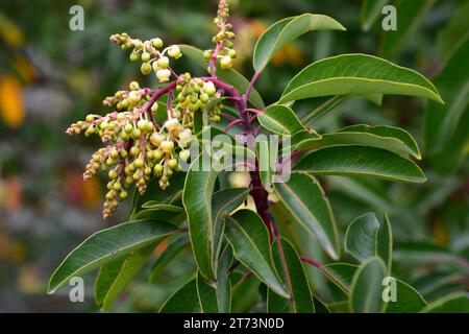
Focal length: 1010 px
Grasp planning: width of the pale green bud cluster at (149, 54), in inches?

Close to 1.0 inches.

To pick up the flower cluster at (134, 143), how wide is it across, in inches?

Looks like 2.8 inches.

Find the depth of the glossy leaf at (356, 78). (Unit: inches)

Approximately 25.2 inches.

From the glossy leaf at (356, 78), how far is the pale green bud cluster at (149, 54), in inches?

Somewhere around 5.3 inches.

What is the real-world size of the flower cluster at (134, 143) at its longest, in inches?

I'd guess 4.0 inches.

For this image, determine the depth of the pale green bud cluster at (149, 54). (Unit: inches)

Approximately 26.0 inches.

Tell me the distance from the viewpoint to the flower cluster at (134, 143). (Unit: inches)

The camera is 25.5 inches from the flower cluster at (134, 143).

